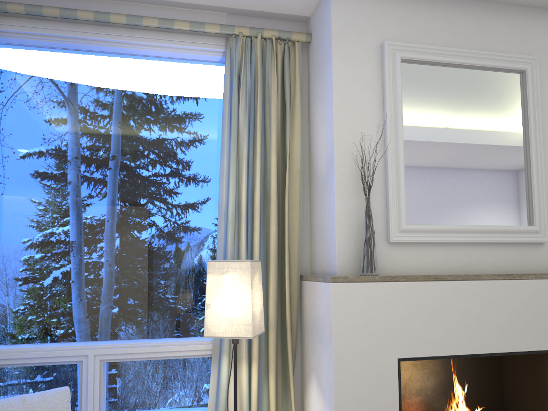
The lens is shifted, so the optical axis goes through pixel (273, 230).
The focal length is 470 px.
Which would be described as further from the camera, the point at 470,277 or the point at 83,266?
the point at 83,266

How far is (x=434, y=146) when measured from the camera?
224 centimetres

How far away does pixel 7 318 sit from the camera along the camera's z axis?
221cm

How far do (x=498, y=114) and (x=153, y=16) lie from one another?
1.79 m

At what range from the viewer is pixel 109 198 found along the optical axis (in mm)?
2355

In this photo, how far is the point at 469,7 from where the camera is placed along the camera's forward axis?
7.74 ft

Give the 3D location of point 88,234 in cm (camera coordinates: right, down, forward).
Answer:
(-91, 2, 232)

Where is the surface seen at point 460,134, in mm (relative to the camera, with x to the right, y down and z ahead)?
(897, -466, 2280)

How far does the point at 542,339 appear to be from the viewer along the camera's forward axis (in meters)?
2.19

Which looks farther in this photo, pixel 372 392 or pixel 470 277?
pixel 470 277

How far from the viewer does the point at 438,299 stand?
2.09 metres

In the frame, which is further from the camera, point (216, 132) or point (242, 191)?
point (216, 132)

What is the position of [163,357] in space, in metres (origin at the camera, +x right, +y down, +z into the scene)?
(-0.54, 0.61, 2.30)

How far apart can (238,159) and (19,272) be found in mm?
1174

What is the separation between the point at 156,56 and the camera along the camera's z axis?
2.46 meters

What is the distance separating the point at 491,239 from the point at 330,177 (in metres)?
0.82

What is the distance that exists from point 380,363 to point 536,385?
3.25 ft

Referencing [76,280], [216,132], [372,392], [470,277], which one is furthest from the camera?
[216,132]

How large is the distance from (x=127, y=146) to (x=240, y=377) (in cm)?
127

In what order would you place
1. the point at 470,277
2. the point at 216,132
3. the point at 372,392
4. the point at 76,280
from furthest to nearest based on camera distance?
1. the point at 216,132
2. the point at 76,280
3. the point at 470,277
4. the point at 372,392

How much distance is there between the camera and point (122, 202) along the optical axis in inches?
93.2

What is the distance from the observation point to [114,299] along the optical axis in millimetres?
2324

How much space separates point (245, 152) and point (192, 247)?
0.55m
